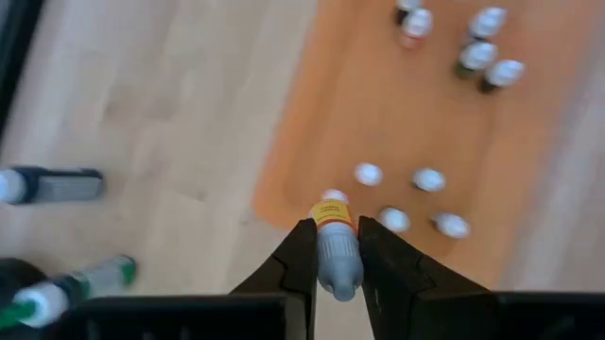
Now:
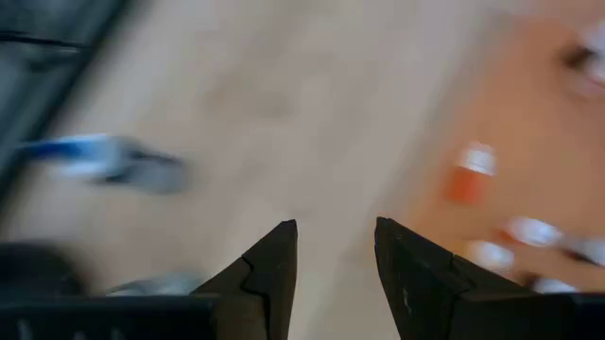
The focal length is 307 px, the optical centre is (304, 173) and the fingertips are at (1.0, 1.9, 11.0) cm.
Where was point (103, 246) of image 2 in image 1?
[54, 248]
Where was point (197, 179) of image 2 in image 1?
[116, 184]
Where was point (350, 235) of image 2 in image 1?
[242, 202]
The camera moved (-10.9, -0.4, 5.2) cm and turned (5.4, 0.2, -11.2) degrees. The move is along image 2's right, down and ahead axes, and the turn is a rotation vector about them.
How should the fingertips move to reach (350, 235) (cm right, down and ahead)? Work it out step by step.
Same point in image 1: (242, 202)
Lens distortion: small
Corrected for the turn = (242, 202) rotated by (-5.4, -0.2, 11.2) degrees = (233, 218)
Shift in x = 233 − 350 = -117 px
Pixels from centre = 233 − 304 = -71 px
Depth = (focal length × move right − pixels from centre × move ahead) / shift = (307 × (-10.9) − (-71) × 5.2) / (-117) = (-3346.3 − (-369.2)) / (-117) = -2977.1 / (-117) = 25.4 cm
Right of the camera = (x − centre x) × depth / focal length = (350 − 304) × 25.4 / 307 = 3.8 cm
Down from the camera = (y − centre y) × depth / focal length = (235 − 173) × 25.4 / 307 = 5.1 cm
From the fingertips = (right, down, depth) − fingertips = (3.8, 5.1, 25.4) − (1.0, 1.9, 11.0) = (2.8, 3.2, 14.4) cm
Would closing now pinch that exact spot? no
